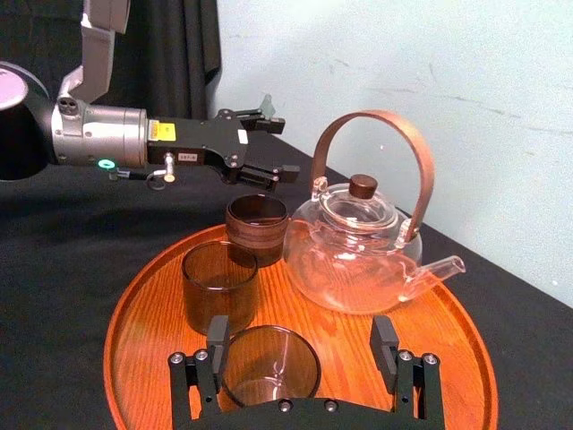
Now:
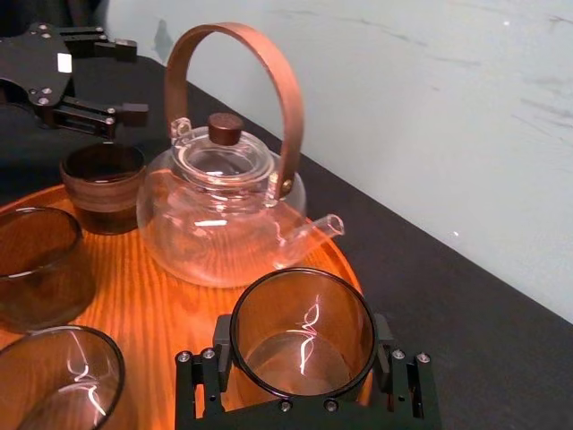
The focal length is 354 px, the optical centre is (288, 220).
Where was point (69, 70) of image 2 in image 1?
[246, 141]
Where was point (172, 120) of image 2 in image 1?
[314, 178]
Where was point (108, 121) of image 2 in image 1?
[275, 178]
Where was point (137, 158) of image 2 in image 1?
[280, 207]
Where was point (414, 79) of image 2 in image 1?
[509, 145]
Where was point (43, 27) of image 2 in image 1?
[226, 111]
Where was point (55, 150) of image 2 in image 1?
[197, 199]
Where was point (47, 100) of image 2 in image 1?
[235, 163]
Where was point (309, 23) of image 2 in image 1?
[408, 99]
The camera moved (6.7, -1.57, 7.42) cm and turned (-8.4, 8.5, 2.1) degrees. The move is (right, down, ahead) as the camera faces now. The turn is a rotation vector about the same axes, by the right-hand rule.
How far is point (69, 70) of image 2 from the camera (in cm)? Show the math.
Match in image 1: (246, 141)
Lens distortion: small
Without the rotation = (246, 141) rotated by (8.4, -8.5, -2.1) degrees = (184, 84)
Disparity in x = 184 - 69 = 115 px
Pixels from centre = 184 - 288 = -104 px
Depth = (focal length * move right - pixels from centre * move ahead) / disparity = (354 * 6.7 - (-104) * 7.42) / 115 = (2371.8 - (-771.68)) / 115 = 3143.48 / 115 = 27.3 cm
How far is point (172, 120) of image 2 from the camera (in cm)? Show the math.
Match in image 1: (314, 178)
Lens distortion: small
Without the rotation = (314, 178) rotated by (8.4, -8.5, -2.1) degrees = (259, 124)
Disparity in x = 259 - 172 = 87 px
Pixels from centre = 259 - 288 = -29 px
Depth = (focal length * move right - pixels from centre * move ahead) / disparity = (354 * 6.7 - (-29) * 7.42) / 87 = (2371.8 - (-215.18)) / 87 = 2586.98 / 87 = 29.7 cm
